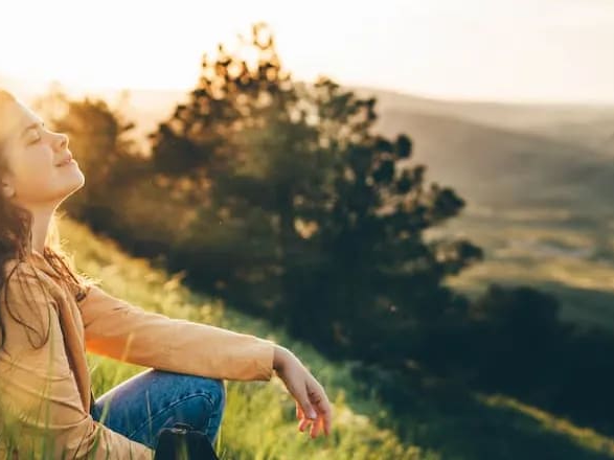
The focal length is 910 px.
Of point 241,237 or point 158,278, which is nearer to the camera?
point 158,278

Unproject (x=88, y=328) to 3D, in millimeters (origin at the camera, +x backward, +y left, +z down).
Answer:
(-3273, 794, 359)

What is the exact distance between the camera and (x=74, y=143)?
39888mm

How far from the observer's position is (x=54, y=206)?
3.03 m

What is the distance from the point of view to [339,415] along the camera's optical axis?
11411 millimetres

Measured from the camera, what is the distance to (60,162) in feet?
9.83

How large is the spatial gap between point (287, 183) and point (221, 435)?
1122 inches

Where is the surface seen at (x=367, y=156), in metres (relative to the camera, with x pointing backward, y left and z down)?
(-34.16, -2.24, -2.74)

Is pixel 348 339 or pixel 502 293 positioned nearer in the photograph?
pixel 348 339

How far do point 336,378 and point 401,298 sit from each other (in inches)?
595

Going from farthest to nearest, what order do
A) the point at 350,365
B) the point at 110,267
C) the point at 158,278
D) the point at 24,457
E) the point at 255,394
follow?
the point at 350,365 → the point at 158,278 → the point at 110,267 → the point at 255,394 → the point at 24,457

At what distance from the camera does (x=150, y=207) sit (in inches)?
1407

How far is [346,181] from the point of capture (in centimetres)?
3423

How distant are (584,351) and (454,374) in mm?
11008

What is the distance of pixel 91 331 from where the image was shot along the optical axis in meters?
3.28

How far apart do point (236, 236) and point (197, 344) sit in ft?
94.5

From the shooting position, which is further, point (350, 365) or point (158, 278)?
point (350, 365)

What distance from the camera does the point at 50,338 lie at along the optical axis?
8.15 feet

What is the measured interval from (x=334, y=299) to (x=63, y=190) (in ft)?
99.9

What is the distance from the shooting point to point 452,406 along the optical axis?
99.5 ft

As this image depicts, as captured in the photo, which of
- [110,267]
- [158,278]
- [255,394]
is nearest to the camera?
[255,394]

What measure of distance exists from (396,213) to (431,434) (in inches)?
548

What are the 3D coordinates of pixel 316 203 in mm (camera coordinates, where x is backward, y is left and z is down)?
(-34272, -343, -998)
